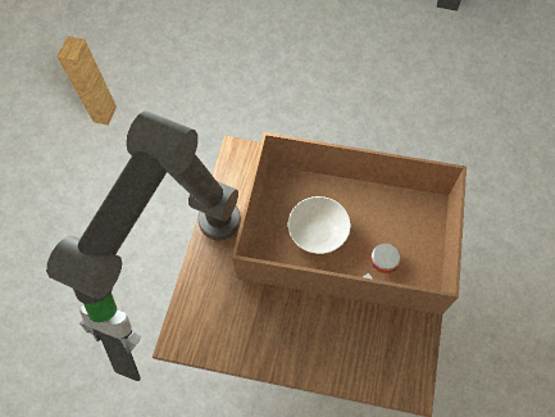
Calculate the distance from the bowl near (319,225) to the can near (385,258). A rough figure will do. Answer: approximately 0.2 meters
Between the spot at (40,172) and the phone near (119,357), how far is it? A rough figure will do. Answer: approximately 1.7 meters
How far does the camera sit from the phone near (119,357)? A rough figure will do. Answer: approximately 1.3 meters
